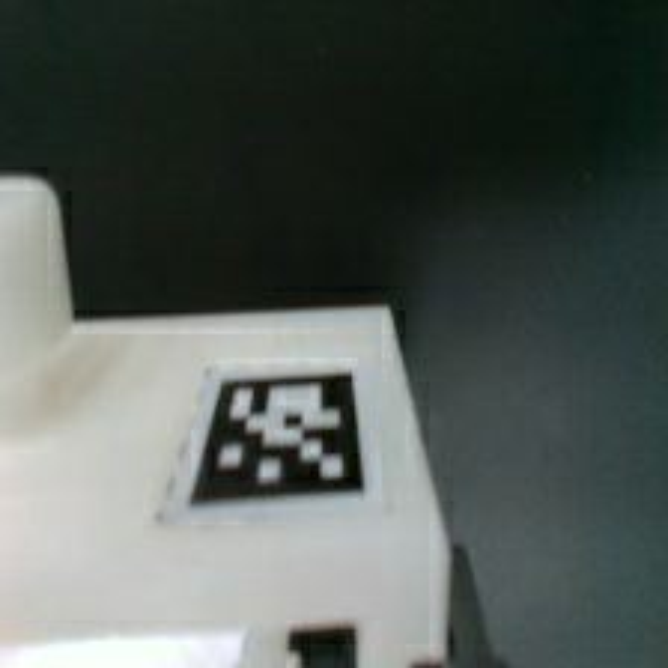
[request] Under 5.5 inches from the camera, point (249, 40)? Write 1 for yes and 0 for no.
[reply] 1
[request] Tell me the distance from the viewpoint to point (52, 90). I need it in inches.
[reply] 3.8 inches
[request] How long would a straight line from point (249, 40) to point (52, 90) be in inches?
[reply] 1.6 inches
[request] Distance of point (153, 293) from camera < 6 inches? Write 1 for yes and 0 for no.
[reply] 1
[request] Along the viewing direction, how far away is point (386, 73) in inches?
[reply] 3.8 inches
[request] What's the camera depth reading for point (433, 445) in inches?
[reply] 4.4 inches
